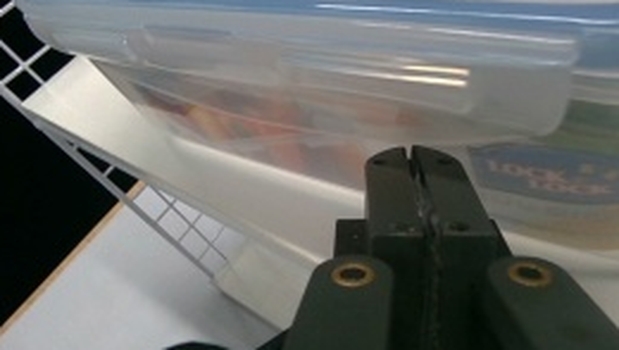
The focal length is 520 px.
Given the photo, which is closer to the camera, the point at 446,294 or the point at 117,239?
the point at 446,294

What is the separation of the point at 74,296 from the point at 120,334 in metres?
0.079

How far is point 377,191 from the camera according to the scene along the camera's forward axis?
0.090 m

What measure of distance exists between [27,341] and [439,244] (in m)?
0.496

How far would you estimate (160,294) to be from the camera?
0.444 m

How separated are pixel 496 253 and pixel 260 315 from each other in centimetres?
32.7

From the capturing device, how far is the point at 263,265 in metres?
0.398

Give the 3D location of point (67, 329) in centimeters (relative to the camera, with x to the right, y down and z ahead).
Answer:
(-20.2, 13.1, 46.4)

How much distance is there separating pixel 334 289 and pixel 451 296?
2.0cm

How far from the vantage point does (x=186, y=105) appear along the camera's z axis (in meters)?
0.183

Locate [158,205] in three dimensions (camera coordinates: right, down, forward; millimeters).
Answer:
(-144, 29, 519)

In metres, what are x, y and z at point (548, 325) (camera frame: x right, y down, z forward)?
(0.028, 0.018, 0.058)

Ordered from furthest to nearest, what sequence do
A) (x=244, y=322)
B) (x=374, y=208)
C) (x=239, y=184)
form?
(x=244, y=322), (x=239, y=184), (x=374, y=208)

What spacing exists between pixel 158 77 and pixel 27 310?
0.414 metres

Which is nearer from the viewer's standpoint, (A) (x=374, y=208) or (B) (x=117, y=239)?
(A) (x=374, y=208)

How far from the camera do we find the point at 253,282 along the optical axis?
0.392 metres

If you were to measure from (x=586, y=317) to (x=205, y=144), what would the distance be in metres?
0.158

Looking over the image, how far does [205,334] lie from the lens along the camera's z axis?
1.309 feet

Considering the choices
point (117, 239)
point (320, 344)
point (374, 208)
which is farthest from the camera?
point (117, 239)

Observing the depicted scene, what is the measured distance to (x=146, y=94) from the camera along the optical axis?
19.6 centimetres

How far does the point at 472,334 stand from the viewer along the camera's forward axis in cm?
7.8

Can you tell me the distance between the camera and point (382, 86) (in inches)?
3.53

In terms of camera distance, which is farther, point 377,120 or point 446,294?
point 377,120
